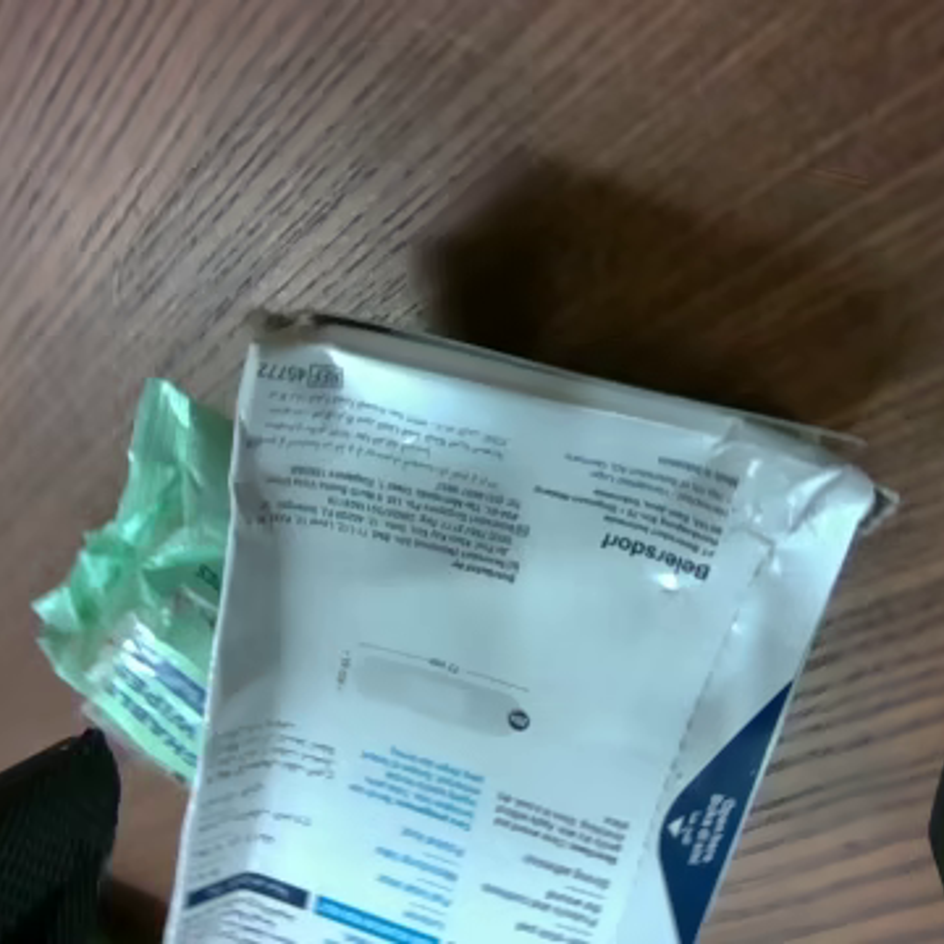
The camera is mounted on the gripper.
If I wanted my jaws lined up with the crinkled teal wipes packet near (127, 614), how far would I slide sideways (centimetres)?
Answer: left: 6.7
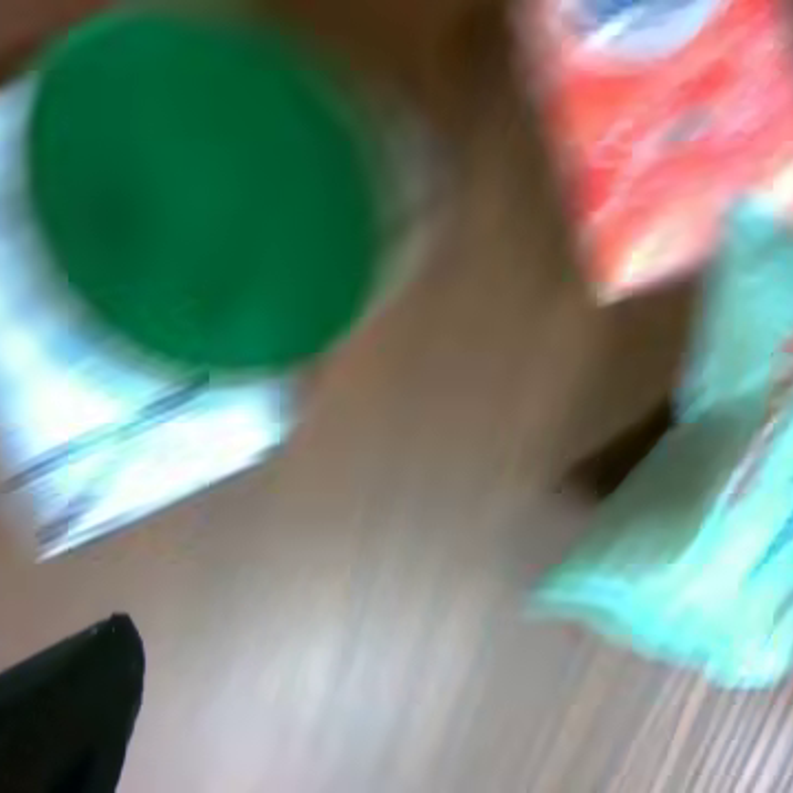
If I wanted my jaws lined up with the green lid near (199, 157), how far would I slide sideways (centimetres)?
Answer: left: 5.0
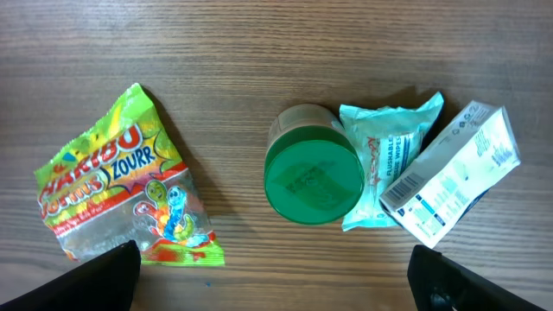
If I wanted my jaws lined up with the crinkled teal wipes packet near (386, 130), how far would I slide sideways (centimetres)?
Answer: right: 8.8
